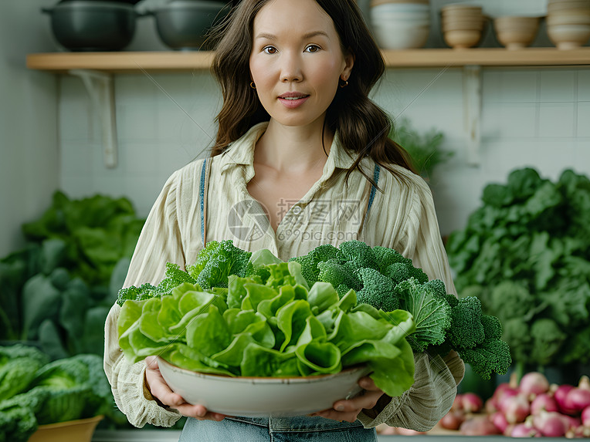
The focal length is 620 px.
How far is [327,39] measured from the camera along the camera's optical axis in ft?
2.56

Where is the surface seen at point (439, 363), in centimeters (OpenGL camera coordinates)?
(17, -17, -75)

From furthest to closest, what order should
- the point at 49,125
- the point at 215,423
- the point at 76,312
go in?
the point at 49,125
the point at 76,312
the point at 215,423

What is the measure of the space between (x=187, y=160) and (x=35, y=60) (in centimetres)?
109

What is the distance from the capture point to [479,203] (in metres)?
1.94

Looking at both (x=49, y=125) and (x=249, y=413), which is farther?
(x=49, y=125)

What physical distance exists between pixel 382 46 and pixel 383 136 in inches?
36.4

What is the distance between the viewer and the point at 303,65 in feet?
2.52

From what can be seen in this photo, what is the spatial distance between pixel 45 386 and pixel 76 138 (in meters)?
0.90

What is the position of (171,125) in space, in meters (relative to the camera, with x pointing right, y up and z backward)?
(-0.40, 0.31, -2.00)

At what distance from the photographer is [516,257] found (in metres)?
1.69

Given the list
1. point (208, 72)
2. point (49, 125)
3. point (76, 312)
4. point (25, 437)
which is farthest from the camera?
point (49, 125)

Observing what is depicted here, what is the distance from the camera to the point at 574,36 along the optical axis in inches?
64.5

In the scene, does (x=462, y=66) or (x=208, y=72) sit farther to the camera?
(x=462, y=66)

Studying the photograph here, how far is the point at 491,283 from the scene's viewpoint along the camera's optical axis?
1693 millimetres

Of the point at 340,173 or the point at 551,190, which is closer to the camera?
the point at 340,173

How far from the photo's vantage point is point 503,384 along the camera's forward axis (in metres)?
1.74

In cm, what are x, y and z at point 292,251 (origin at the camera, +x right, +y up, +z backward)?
(0, -4, -82)

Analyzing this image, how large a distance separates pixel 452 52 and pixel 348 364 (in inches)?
52.1

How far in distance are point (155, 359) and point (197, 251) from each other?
197 mm

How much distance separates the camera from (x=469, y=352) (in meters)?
0.68

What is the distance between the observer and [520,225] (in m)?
1.71

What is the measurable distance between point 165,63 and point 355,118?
3.22ft
